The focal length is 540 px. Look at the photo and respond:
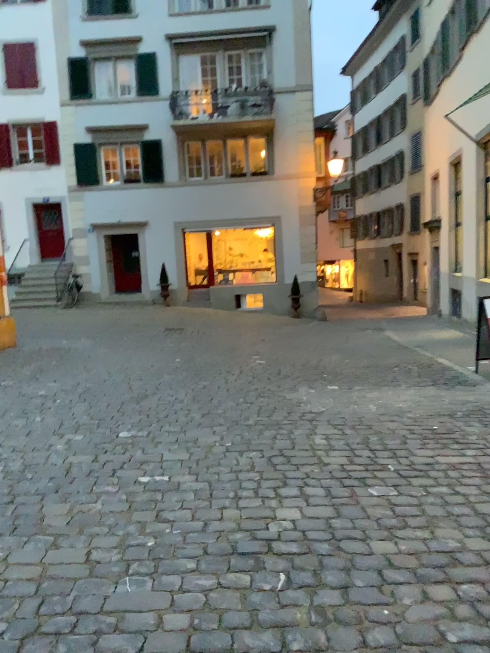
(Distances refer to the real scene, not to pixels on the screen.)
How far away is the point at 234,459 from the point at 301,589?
5.07ft

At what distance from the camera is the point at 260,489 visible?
3178 millimetres

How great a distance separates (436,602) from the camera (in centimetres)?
212

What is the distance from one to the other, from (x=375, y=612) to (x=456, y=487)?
1.43m

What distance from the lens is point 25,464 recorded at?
11.7 ft

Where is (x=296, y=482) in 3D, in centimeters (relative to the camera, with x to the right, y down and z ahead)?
(32, 99, 329)

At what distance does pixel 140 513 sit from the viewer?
2867 millimetres

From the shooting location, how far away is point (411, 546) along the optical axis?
2529 millimetres

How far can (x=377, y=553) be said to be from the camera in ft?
8.05

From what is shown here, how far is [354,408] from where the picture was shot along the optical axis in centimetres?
495

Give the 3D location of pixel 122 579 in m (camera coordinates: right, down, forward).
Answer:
(-0.51, 1.09, 2.26)

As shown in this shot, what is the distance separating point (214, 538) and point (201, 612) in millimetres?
551

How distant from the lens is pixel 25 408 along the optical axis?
4.82 meters

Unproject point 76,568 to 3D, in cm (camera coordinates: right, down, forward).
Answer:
(-72, 108, 233)

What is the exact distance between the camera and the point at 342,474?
341 centimetres

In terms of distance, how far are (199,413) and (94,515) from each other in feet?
6.67
